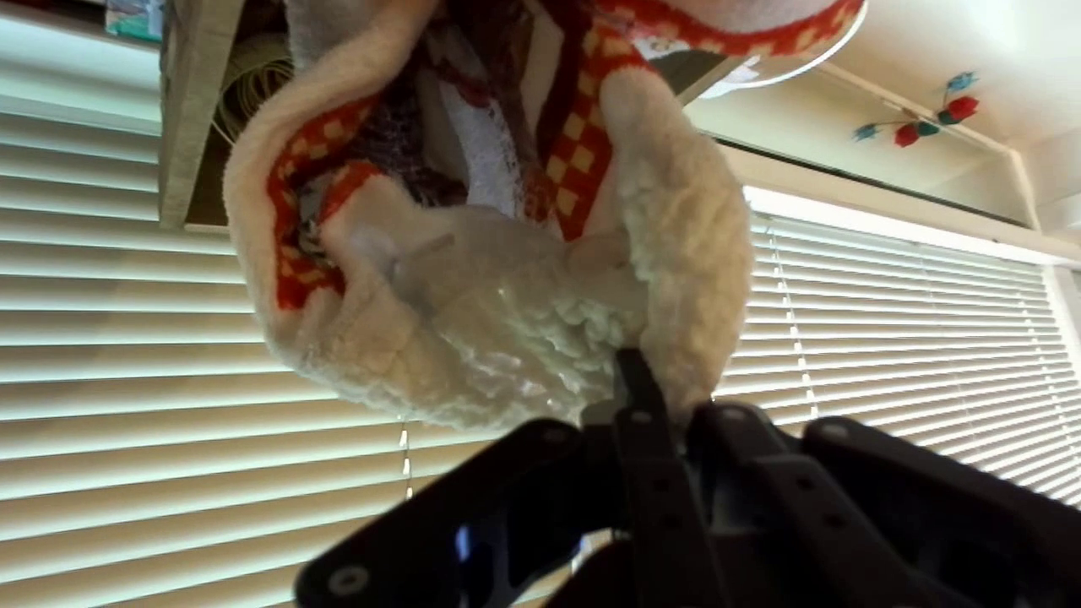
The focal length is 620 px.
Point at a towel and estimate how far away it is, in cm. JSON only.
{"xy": [459, 104], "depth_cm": 17.6}
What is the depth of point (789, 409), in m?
0.708
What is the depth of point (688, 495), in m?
0.095
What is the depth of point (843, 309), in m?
0.836
